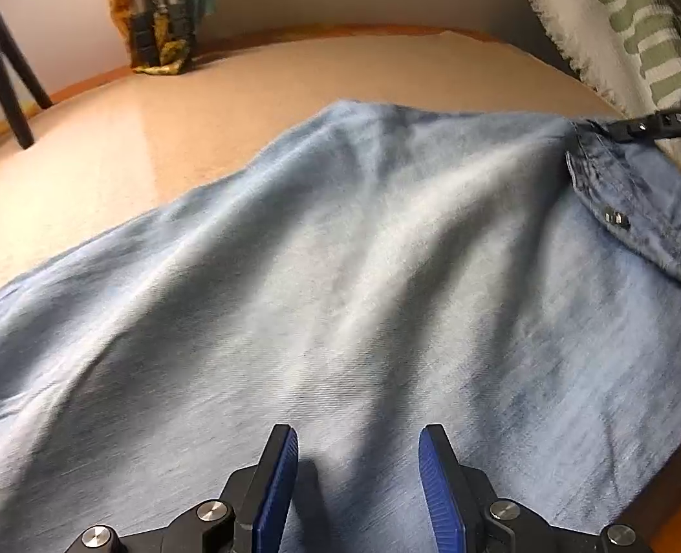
[INFO] the surface at (496, 368)–the surface at (48, 282) distance: 19.1 cm
[INFO] closest to lens, the surface at (259, 542) or the beige-covered table located at (140, 130): The surface at (259, 542)
[INFO] measured depth of the surface at (68, 227): 19.1 cm
